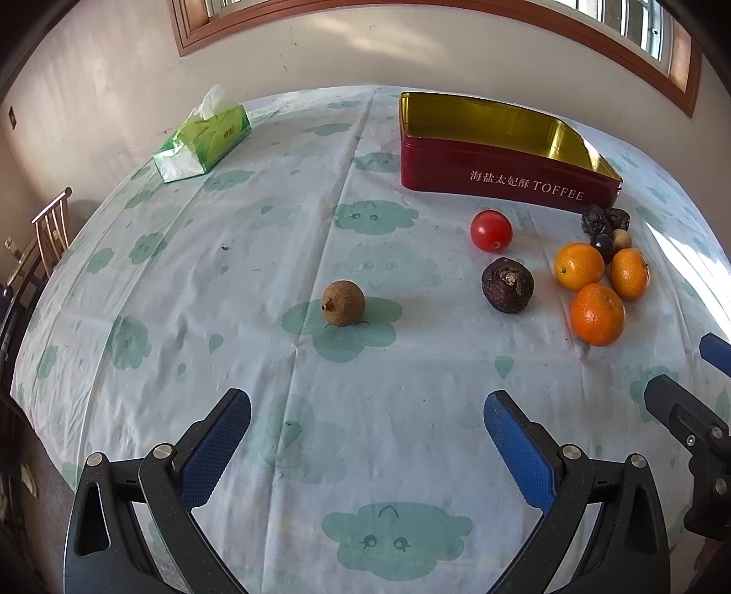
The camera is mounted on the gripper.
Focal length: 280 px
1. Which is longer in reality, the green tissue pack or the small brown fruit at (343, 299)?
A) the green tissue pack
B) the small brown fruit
A
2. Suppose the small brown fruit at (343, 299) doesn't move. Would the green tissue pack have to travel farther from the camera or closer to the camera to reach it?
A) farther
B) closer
B
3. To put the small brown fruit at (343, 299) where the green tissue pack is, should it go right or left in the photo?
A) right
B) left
B
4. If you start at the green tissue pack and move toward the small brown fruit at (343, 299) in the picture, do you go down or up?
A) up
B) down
B
